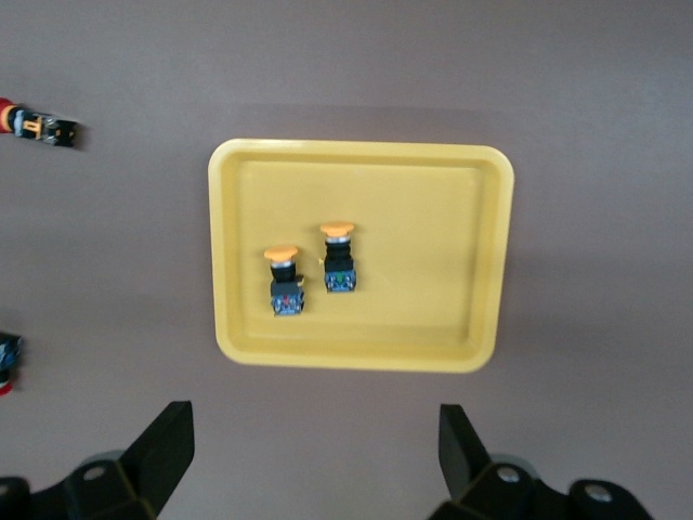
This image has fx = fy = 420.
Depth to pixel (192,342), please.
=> 54.5 centimetres.
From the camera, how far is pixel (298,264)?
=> 51.5 centimetres.
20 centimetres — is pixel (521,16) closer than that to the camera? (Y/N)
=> N.
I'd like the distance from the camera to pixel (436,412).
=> 55.5 centimetres.
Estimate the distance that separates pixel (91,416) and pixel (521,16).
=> 73.3 centimetres.
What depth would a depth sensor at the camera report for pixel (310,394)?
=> 55.6 centimetres.
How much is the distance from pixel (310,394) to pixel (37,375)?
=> 37.3 centimetres.
